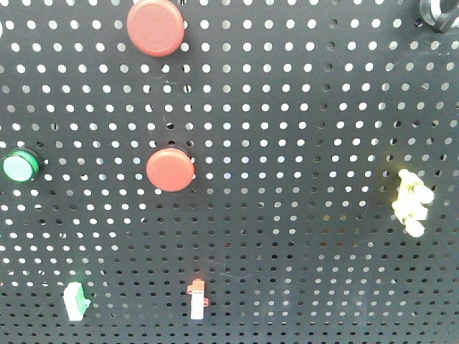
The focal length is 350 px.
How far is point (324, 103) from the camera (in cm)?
28.8
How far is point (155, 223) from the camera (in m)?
0.336
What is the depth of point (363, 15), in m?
0.260
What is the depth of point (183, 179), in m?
0.292
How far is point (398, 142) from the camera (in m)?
0.306
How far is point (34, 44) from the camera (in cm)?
26.4
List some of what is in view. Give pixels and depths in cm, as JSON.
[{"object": "black perforated pegboard panel", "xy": [298, 122], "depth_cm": 29.4}, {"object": "yellow plastic valve handle", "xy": [409, 208], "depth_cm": 30.1}, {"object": "green round push button", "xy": [18, 165], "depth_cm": 29.4}]
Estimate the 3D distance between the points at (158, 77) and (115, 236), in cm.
16.2
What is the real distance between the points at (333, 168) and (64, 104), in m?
0.234
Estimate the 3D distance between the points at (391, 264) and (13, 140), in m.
0.376
